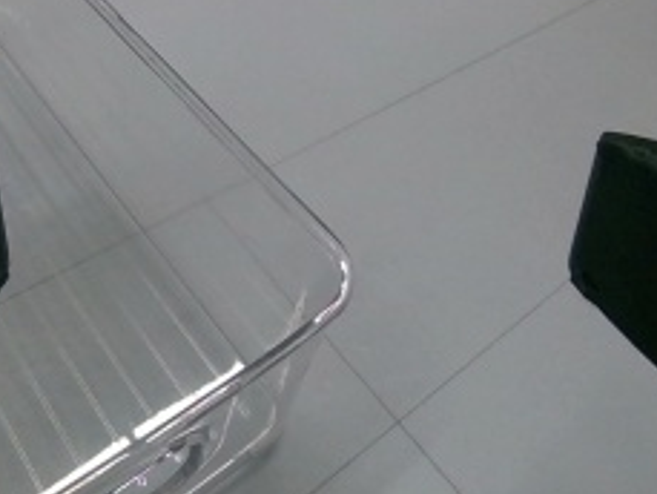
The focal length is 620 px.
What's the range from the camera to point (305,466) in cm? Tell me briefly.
The z-distance from the camera to point (305,466) is 15.3 cm.
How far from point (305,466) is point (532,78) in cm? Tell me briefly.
Straight-line distance, point (532,78) to point (305,466): 19.3 cm.
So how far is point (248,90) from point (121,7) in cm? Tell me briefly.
The actual distance between point (248,90) and point (121,7) is close to 7.1 cm.
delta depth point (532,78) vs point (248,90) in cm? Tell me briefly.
The difference in camera distance, point (532,78) minus point (248,90), is 4.0 cm.
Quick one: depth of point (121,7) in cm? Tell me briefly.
Point (121,7) appears at a camera distance of 24.5 cm.
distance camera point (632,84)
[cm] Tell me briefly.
Seen from the camera, point (632,84) lies at a depth of 28.2 cm.
